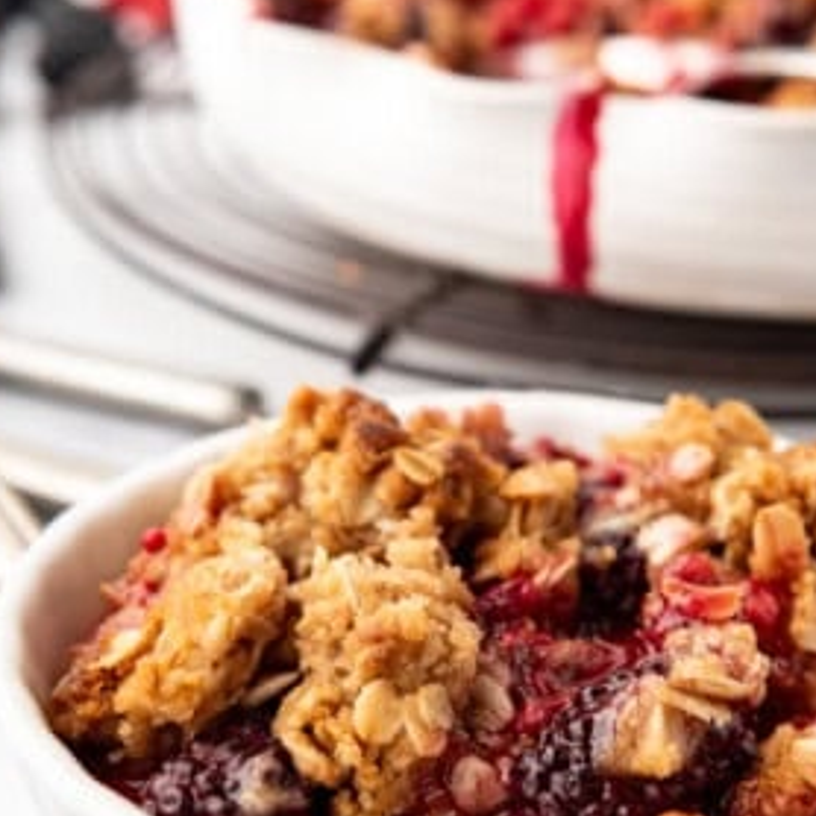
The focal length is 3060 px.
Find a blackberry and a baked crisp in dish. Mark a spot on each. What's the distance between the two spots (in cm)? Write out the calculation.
Blackberry: at (612, 802), depth: about 36.6 cm
Baked crisp in dish: at (509, 653), depth: about 39.1 cm
Difference in the image plane: about 2.0 cm
Depth difference = 39.1 - 36.6 = 2.5 cm
Distance = sqrt(difference in the image plane^2 + depth difference^2) = sqrt(2.0^2 + 2.5^2) = 3.2 cm
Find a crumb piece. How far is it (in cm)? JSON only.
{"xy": [380, 670], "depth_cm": 37.3}
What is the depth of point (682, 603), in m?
0.397
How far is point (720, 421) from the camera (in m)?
0.432
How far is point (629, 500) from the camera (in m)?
0.423
